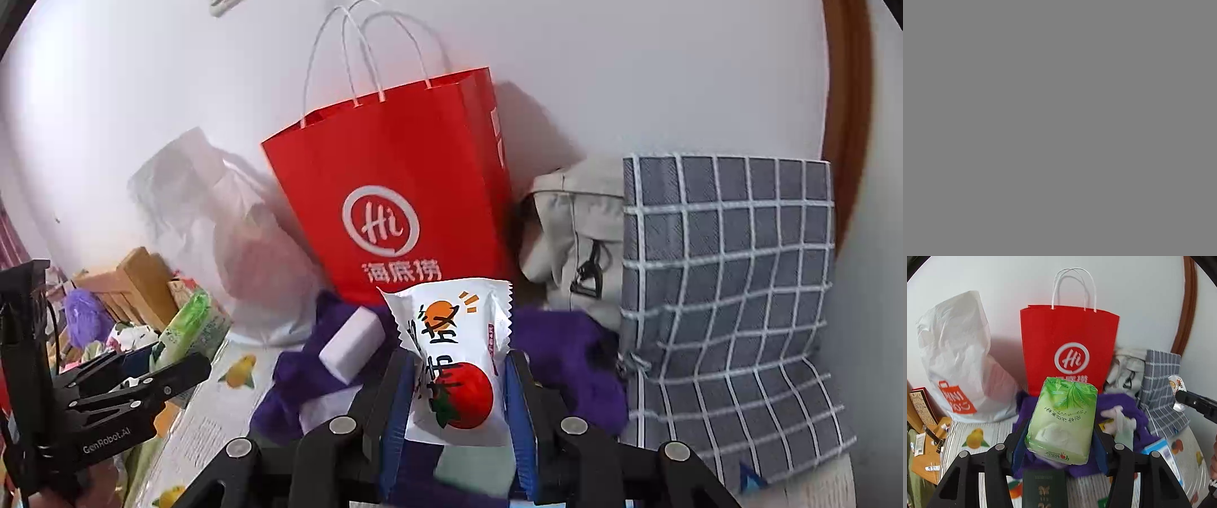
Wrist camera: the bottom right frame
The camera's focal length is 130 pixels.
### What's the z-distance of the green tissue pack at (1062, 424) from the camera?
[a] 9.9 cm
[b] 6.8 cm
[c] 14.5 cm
[a]

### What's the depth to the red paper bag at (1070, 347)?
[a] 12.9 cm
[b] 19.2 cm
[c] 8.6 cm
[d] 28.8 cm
[d]

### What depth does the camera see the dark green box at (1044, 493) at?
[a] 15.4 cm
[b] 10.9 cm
[a]

